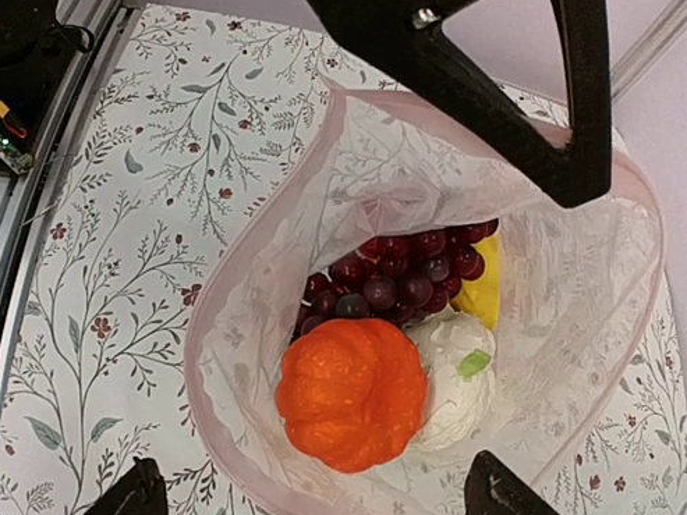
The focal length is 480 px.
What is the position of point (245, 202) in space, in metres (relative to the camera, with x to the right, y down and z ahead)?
(-0.085, -0.048, 0.407)

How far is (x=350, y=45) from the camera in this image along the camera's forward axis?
0.320ft

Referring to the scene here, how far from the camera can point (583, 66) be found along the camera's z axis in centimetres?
9.2

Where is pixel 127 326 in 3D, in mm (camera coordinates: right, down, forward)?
(-163, 54, 333)

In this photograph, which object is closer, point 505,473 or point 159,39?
point 505,473

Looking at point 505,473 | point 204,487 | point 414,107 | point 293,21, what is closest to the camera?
point 505,473

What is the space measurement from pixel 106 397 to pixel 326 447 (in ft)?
0.623

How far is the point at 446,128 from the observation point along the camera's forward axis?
127mm

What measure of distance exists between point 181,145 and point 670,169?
0.620 m

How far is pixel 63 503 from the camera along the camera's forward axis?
0.870 feet

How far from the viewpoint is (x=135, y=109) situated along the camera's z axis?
414 mm

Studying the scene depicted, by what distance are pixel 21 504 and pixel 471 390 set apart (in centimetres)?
31.7

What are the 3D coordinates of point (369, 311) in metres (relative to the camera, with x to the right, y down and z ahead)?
(0.016, 0.031, 0.277)

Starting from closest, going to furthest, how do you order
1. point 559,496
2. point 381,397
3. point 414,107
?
point 414,107 → point 381,397 → point 559,496

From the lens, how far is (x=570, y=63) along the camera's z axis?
92 millimetres

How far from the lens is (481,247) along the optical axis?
327 millimetres

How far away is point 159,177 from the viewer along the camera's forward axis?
0.393m

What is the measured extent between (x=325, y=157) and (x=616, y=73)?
27.23 inches

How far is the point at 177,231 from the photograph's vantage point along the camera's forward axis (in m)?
0.377

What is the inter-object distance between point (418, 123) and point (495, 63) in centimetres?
59.0

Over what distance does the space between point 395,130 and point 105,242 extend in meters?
0.299

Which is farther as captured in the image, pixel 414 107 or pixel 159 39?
pixel 159 39
